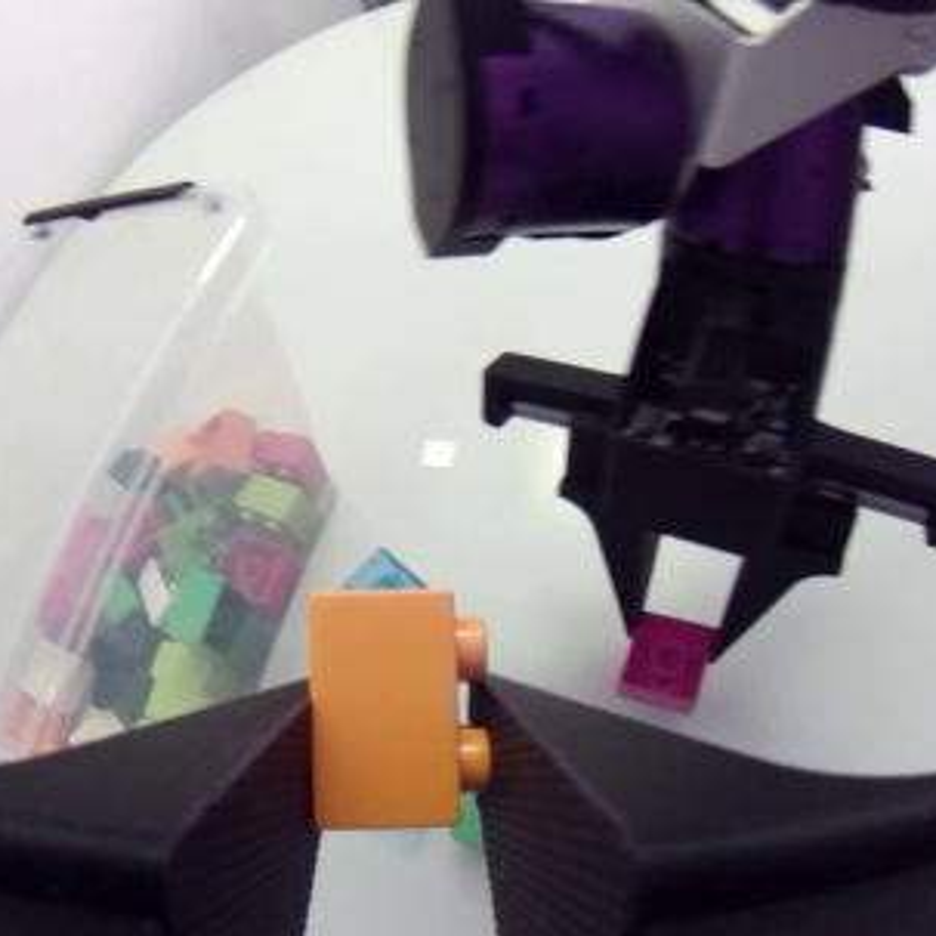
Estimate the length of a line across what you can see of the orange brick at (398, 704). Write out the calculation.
Actual size ≈ 3.3 cm
Edges: (393, 589), (404, 827)
Size in the image = sqrt((404 - 393)^2 + (827 - 589)^2) = 238 px
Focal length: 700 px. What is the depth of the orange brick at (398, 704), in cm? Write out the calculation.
Distance = focal length * actual size / size in the image = 700 * 3.3 / 238 = 9.7 cm
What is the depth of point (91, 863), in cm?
3.9
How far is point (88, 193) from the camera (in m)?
0.662
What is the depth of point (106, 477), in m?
0.189
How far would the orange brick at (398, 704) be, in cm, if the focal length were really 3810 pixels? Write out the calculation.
Distance = focal length * actual size / size in the image = 3810 * 3.3 / 238 = 52.8 cm
